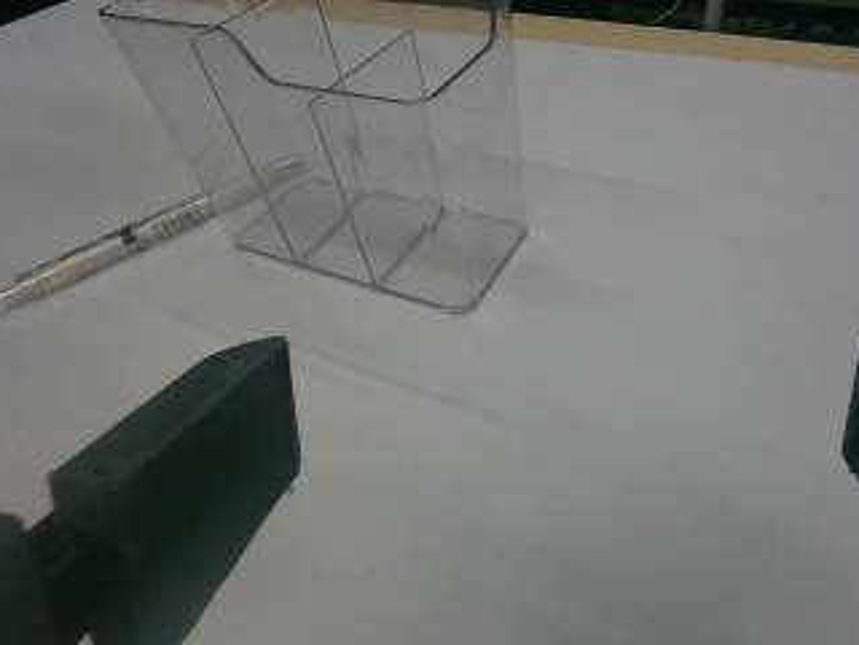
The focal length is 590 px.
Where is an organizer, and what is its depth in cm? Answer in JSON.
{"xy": [336, 100], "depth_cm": 17.3}
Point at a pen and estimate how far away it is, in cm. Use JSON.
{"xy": [95, 256], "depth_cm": 25.8}
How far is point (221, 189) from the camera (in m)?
0.238
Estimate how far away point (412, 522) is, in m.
0.170
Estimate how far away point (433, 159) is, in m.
0.174
